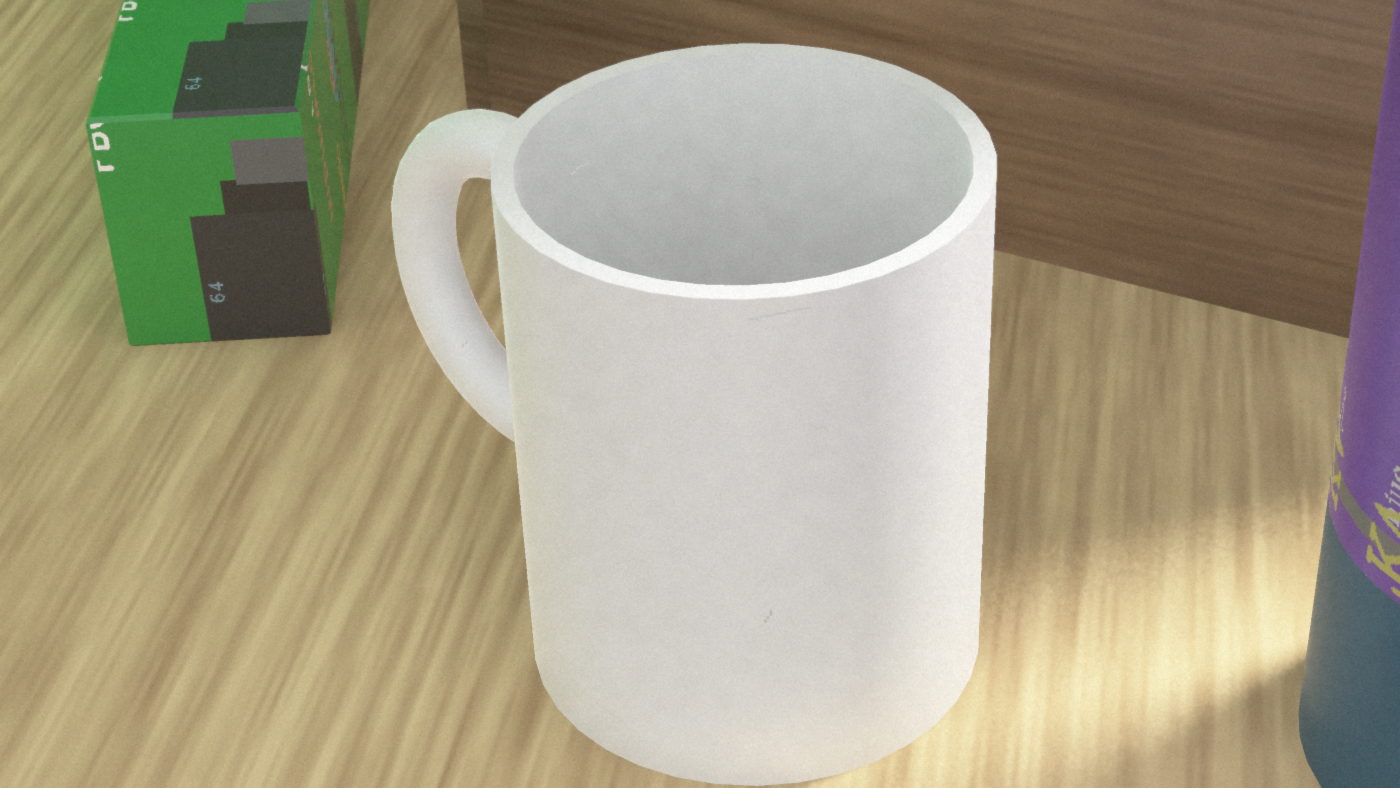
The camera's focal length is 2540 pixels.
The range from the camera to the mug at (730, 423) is 0.320 m.
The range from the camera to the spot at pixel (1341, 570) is 0.333 m.
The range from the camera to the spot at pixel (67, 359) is 0.449 m.
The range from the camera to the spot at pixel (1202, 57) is 0.426 m.
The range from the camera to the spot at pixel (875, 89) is 0.357 m.
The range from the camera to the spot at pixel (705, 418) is 0.320 m.
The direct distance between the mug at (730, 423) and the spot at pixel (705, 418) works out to 0.003 m.
